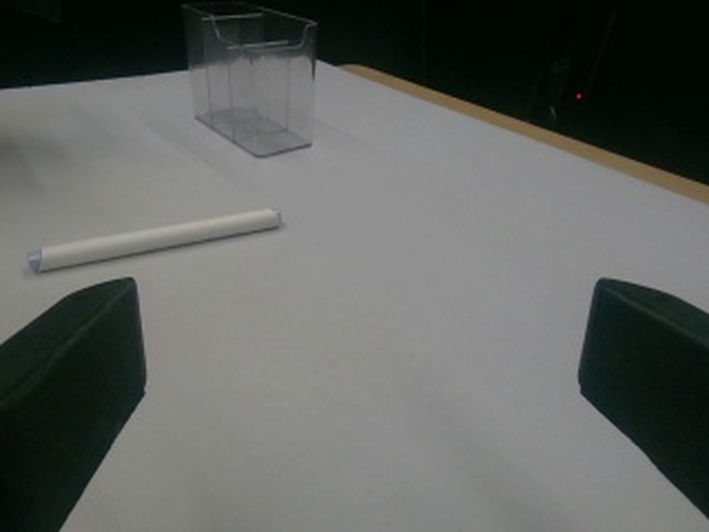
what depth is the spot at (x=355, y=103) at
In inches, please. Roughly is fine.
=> 22
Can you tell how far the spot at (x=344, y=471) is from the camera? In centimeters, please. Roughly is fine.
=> 18
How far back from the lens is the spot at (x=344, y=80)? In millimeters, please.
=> 630
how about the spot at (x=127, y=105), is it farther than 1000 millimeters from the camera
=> no
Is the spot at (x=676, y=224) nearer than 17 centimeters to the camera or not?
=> no
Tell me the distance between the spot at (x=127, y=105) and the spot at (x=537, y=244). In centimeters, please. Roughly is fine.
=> 42
